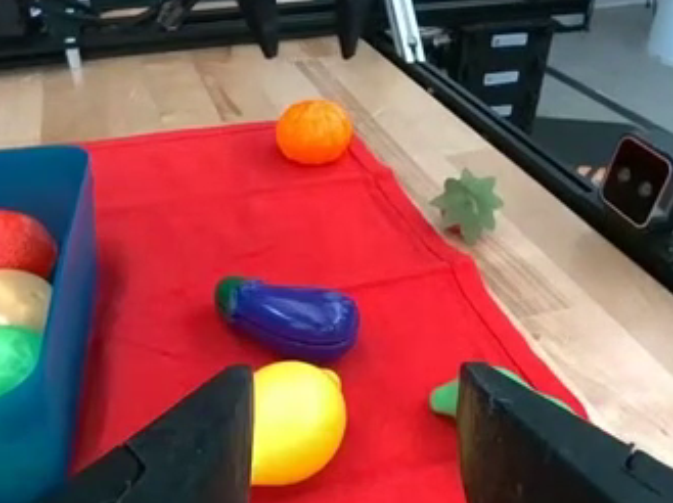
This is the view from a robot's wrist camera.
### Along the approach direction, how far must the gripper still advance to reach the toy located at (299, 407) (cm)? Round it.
The toy located at (299, 407) is 11 cm ahead.

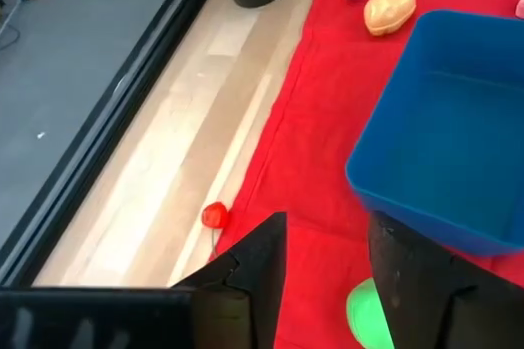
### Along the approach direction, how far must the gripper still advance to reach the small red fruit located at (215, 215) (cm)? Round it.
The small red fruit located at (215, 215) is 16 cm ahead.

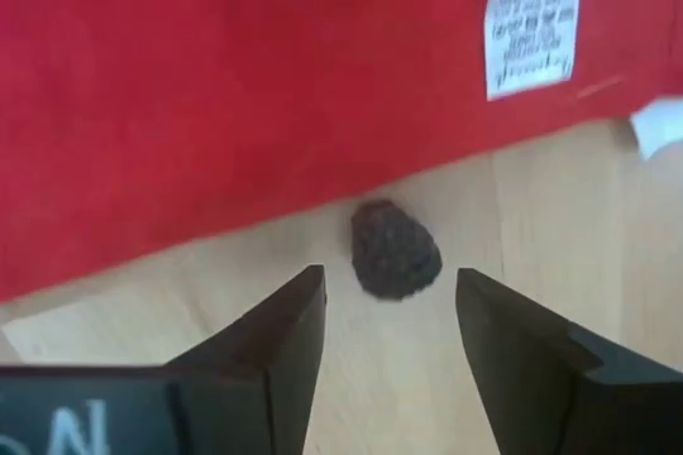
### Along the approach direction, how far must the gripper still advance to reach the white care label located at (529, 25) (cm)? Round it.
The white care label located at (529, 25) is 2 cm ahead.

